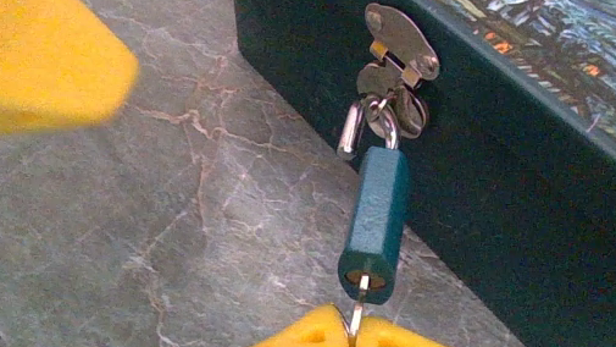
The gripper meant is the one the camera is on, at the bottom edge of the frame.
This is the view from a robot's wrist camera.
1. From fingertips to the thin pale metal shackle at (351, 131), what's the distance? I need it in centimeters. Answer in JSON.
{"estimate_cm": 4.4}
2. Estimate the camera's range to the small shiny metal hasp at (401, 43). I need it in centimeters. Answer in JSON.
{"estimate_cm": 10.1}
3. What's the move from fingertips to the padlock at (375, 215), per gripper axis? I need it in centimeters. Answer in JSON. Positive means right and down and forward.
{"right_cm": 0.3, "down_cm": -2.5, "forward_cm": 0.7}
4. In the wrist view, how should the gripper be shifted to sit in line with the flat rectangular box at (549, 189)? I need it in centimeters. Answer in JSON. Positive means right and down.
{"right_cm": 3.8, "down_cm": -2.6}
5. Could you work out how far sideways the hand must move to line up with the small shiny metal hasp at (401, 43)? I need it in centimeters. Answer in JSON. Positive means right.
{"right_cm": 0.9}
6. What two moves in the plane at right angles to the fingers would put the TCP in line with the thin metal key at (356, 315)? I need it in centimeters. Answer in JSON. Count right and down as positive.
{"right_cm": -0.1, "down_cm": -0.8}
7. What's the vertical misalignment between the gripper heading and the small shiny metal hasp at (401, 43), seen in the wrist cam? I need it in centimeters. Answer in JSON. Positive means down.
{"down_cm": -5.1}
